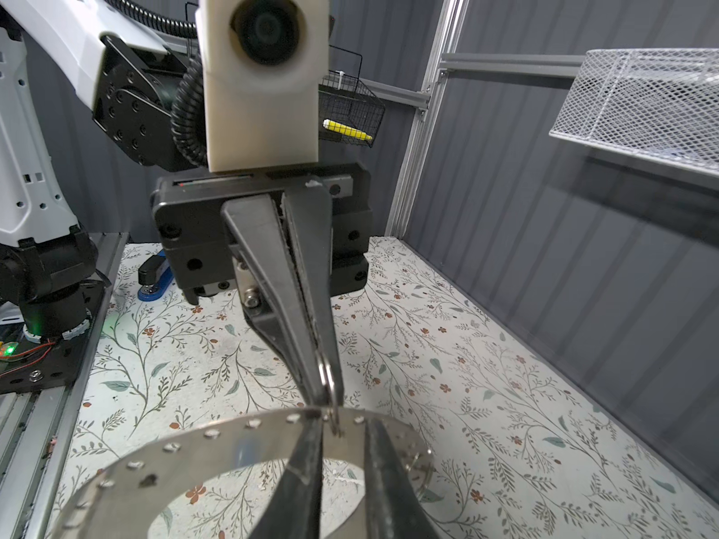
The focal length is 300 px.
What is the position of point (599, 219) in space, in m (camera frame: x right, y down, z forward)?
(0.407, -0.080, 0.533)

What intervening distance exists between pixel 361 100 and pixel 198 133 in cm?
66.1

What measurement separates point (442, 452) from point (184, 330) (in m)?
0.406

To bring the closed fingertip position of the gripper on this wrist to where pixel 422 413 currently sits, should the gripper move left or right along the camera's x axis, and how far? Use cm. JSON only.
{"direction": "right", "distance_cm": 9.3}

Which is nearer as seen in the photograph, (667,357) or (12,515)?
(12,515)

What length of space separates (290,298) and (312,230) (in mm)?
29

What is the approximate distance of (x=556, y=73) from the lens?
0.548 m

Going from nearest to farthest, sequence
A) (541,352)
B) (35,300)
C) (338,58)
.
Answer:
(35,300) < (541,352) < (338,58)

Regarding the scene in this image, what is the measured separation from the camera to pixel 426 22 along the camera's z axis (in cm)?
73.8

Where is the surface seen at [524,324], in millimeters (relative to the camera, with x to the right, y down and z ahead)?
(350, 110, 667)

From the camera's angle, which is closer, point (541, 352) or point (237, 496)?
point (237, 496)

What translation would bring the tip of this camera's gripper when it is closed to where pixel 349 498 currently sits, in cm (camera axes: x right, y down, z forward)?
(-0.6, 17.8, 22.9)

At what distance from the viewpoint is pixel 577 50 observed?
53.6 centimetres

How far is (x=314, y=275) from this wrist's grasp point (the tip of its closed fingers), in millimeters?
50

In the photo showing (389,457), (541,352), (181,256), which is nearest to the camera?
(389,457)

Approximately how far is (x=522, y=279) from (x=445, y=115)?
449 mm

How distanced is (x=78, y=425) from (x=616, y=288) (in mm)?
769

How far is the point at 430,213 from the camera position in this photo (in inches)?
35.00

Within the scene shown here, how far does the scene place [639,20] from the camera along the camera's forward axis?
0.468 meters

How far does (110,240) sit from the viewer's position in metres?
0.621

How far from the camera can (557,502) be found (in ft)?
1.225

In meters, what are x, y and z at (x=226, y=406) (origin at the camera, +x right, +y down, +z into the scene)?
(-0.169, 0.162, 0.378)

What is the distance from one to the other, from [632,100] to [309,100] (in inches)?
18.73

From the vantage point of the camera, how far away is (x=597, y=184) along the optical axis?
1.746 ft

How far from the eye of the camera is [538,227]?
2.046ft

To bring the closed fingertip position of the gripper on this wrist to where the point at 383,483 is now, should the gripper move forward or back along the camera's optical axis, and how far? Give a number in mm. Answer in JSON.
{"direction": "back", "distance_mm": 27}

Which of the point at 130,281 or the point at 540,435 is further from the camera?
the point at 130,281
